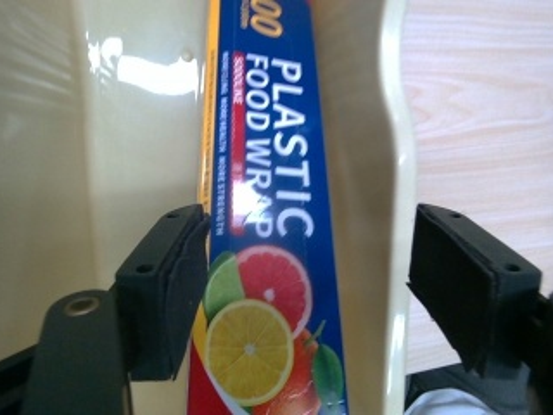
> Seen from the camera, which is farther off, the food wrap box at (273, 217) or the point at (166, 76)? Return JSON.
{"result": "point at (166, 76)"}
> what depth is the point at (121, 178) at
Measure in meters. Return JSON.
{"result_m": 0.264}
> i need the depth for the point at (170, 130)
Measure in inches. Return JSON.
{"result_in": 10.6}
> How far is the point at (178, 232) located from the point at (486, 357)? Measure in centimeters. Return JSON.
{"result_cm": 6.9}
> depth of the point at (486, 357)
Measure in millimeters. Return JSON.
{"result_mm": 74}
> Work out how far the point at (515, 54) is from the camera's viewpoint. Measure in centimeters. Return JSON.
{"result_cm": 32.1}
